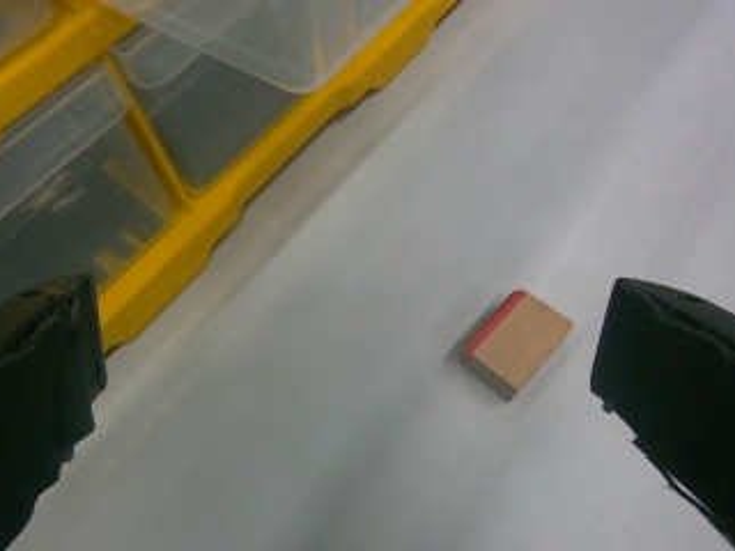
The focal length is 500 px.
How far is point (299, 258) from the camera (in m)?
0.237
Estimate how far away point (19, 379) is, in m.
0.065
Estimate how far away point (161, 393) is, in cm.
21.4
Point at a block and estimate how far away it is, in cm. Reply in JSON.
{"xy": [515, 343], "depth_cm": 18.4}
